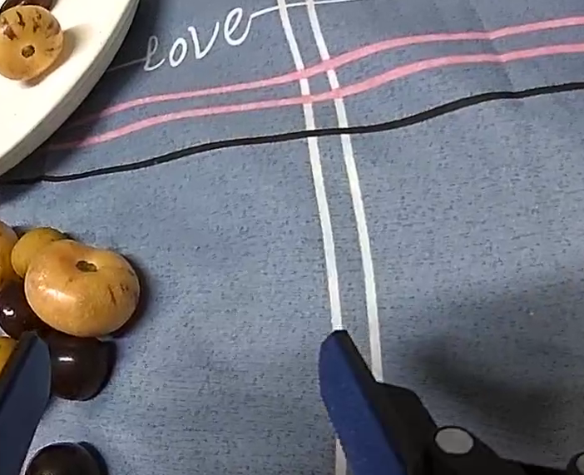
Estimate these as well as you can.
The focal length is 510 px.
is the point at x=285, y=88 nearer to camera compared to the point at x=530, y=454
No.
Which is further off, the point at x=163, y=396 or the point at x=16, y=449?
The point at x=163, y=396.
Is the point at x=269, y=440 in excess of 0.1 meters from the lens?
Yes.
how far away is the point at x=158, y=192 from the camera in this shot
Around 0.220 meters.
